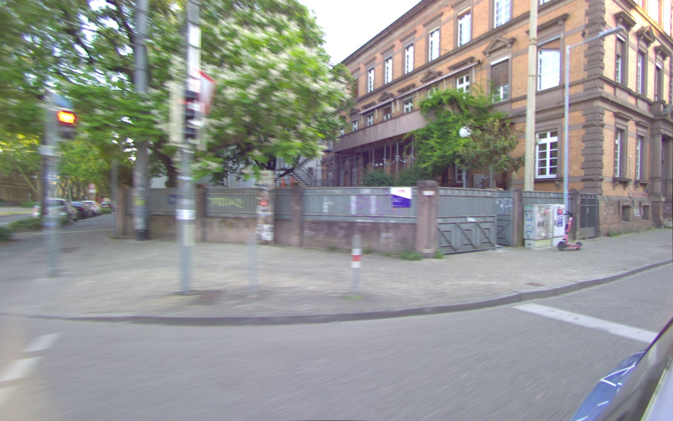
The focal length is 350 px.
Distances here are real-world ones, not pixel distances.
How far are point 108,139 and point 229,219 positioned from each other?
161 inches

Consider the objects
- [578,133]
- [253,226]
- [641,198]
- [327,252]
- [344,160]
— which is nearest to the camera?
[327,252]

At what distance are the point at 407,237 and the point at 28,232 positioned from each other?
691 inches

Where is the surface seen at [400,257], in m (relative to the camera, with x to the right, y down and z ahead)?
(1.75, 1.25, 8.88)

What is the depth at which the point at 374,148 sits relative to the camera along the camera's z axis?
27.3 meters

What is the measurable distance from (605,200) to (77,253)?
64.9 ft

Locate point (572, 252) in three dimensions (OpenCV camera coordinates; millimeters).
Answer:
(7214, 1316, 10454)

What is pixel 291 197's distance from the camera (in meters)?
10.3

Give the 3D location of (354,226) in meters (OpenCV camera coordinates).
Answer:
(0.63, 0.54, 9.72)

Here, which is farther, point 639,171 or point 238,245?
point 639,171

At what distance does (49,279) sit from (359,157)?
94.0 ft

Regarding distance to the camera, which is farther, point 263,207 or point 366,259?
point 263,207

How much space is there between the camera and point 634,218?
1705 centimetres

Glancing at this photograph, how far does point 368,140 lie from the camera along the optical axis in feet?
87.6

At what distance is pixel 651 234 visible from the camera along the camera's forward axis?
618 inches

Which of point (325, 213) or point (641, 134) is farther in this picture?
point (641, 134)

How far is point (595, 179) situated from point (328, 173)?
90.0 ft

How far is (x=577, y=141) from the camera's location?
16084 mm

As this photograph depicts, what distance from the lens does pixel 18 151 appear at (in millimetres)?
15925

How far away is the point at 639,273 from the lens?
826 cm

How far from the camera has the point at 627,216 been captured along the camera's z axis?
55.7ft

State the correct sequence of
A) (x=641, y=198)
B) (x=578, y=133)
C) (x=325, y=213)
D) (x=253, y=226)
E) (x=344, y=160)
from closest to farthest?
(x=325, y=213), (x=253, y=226), (x=578, y=133), (x=641, y=198), (x=344, y=160)

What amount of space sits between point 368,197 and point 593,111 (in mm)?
12654
